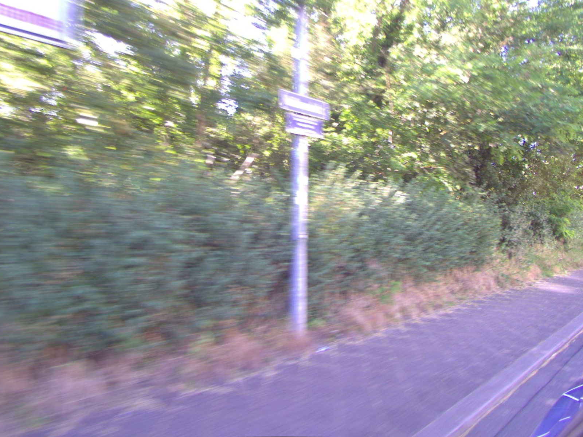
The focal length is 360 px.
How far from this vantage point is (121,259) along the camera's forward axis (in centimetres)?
287

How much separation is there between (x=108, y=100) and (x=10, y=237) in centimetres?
142

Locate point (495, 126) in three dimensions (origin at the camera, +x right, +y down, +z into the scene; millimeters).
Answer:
(2979, -1292, 5338)

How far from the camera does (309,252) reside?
4.33m

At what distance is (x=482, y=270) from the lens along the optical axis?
293 inches

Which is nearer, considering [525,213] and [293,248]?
[293,248]

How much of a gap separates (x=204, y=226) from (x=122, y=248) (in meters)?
0.81

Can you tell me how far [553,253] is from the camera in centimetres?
1072

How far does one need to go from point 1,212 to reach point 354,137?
24.5ft

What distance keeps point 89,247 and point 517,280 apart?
833cm

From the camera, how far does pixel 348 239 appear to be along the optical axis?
4770 mm

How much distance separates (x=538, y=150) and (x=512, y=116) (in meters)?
13.7

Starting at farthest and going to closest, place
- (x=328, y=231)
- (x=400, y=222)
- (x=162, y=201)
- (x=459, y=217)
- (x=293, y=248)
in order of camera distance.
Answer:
(x=459, y=217), (x=400, y=222), (x=328, y=231), (x=293, y=248), (x=162, y=201)

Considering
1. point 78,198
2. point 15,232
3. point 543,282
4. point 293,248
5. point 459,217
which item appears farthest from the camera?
point 543,282

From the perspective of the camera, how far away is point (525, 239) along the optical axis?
368 inches

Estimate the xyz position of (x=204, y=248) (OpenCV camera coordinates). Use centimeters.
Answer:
(-87, 28, 361)

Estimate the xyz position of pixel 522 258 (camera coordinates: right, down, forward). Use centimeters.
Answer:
(580, 97, 922)

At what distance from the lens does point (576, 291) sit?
7360 millimetres

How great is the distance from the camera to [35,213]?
2.56m

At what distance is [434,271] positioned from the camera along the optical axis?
624 centimetres

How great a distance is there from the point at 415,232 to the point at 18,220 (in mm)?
4903

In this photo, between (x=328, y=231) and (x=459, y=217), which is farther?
(x=459, y=217)

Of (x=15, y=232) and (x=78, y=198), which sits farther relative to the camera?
(x=78, y=198)
